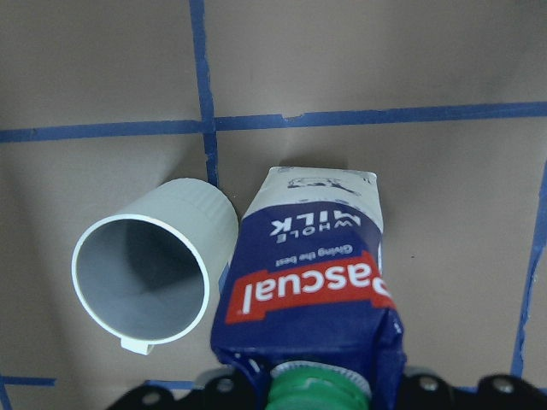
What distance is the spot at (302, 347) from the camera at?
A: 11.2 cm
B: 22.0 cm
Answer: A
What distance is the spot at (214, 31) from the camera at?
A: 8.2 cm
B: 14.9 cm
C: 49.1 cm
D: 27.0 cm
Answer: D
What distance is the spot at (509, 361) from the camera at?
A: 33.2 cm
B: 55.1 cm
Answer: A
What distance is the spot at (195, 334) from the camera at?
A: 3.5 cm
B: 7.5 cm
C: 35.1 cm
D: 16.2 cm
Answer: C
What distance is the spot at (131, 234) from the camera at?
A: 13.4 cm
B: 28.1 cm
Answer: B
